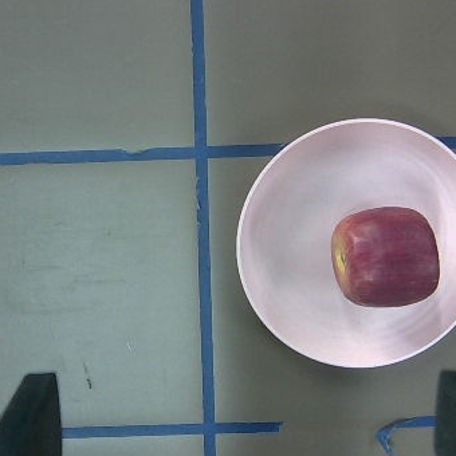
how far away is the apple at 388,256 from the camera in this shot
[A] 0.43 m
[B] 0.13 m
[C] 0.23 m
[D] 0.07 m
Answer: A
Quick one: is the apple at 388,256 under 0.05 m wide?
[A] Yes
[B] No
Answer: B
